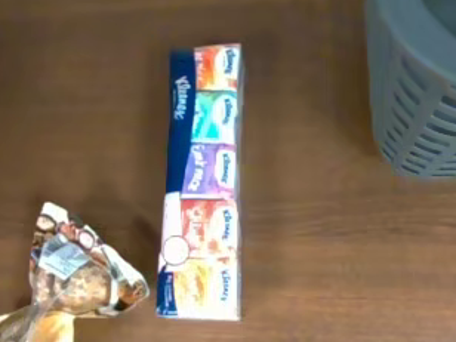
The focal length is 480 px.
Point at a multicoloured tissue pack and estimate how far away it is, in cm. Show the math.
Position in the image: (200, 273)
Endpoints: (197, 319), (209, 46)
Span in the image = √((209 - 197)² + (319 - 46)²) = 273 px
Real span ≈ 26.5 cm
Depth = focal length × real span / span in the image = 480 × 26.5 / 273 = 46.6 cm
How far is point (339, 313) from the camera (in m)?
0.467
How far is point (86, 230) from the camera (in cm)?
47.7
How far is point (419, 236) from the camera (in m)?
0.472
